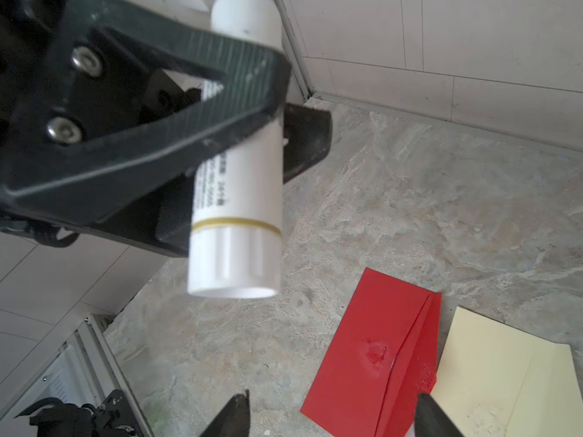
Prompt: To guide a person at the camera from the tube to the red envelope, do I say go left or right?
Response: Right.

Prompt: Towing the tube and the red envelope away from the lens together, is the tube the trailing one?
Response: Yes.

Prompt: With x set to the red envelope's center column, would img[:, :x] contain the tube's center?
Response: Yes.

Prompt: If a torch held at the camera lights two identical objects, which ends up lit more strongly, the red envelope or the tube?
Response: The tube.

